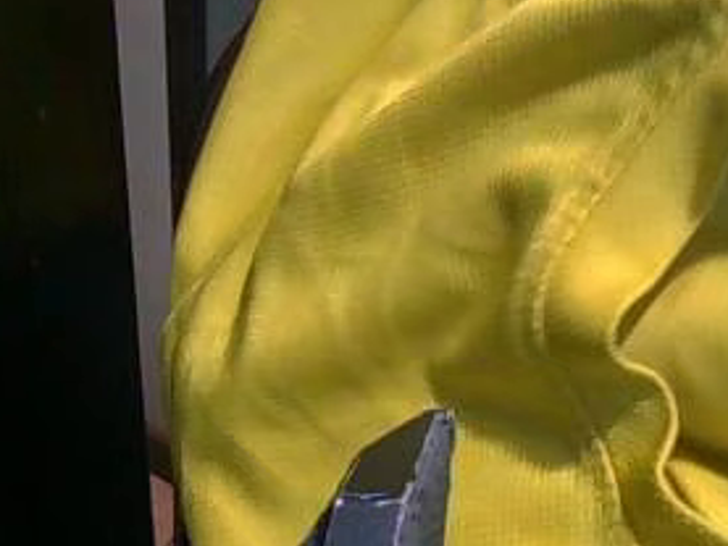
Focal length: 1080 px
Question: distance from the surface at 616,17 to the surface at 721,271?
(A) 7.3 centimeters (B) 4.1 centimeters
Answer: (B)

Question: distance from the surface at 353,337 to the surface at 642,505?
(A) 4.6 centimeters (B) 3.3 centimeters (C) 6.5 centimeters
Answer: (C)

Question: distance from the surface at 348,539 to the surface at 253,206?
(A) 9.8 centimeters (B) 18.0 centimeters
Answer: (B)

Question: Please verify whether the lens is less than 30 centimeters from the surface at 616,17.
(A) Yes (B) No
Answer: (A)

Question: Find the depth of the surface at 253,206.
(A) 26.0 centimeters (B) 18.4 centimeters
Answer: (A)

